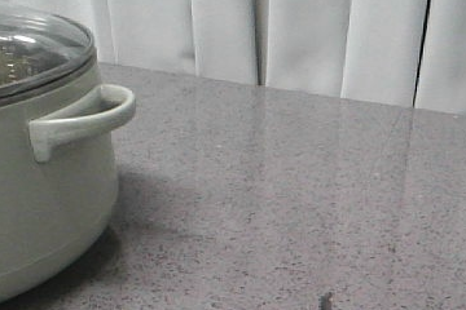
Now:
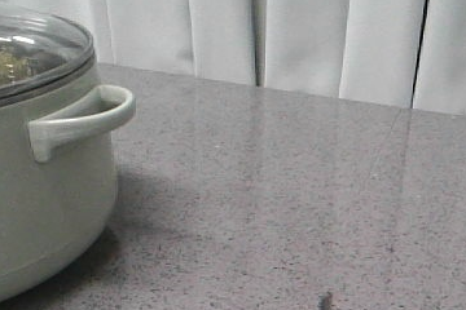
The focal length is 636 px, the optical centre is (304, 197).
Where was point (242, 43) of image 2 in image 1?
[244, 42]
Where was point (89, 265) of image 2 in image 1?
[90, 265]
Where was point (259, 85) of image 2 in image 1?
[261, 85]
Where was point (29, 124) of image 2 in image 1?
[29, 124]
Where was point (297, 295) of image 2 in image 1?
[298, 295]
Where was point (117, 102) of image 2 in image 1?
[117, 102]
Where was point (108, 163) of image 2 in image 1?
[109, 163]
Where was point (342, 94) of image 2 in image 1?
[344, 94]
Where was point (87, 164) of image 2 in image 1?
[88, 164]
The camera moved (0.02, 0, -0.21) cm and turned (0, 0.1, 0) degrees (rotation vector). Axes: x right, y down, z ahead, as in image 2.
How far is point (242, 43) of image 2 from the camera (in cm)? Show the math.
Same point in image 1: (244, 42)
Lens distortion: small
With the camera's turn undone = (244, 42) rotated by (0, -0.1, 0) degrees = (243, 42)
Shift in x = 243 - 242 = 1 px, too small to triangulate
Depth ≈ 78.9 cm
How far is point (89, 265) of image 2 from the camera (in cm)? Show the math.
Same point in image 1: (90, 265)
Lens distortion: small
With the camera's turn undone = (90, 265) rotated by (0, -0.1, 0) degrees = (89, 265)
Shift in x = 89 - 89 = 0 px, too small to triangulate
Depth ≈ 44.2 cm
